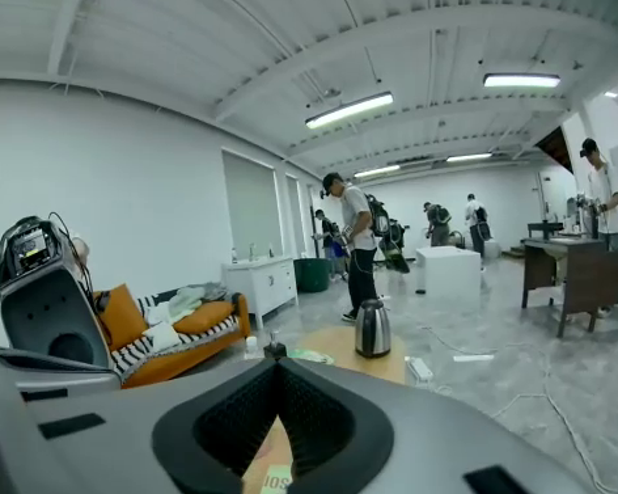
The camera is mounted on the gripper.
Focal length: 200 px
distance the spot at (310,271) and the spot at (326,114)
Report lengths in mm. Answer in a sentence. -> The actual distance between the spot at (310,271) and the spot at (326,114) is close to 2422mm.
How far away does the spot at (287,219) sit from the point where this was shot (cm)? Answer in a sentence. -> In this image, the depth of the spot at (287,219) is roughly 390.2cm.
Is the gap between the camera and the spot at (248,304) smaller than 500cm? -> yes
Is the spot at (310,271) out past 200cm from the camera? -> yes
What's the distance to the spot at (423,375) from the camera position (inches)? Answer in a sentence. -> The distance between the lens and the spot at (423,375) is 41.3in.
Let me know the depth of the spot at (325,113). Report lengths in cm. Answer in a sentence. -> The spot at (325,113) sits 234.5cm from the camera.
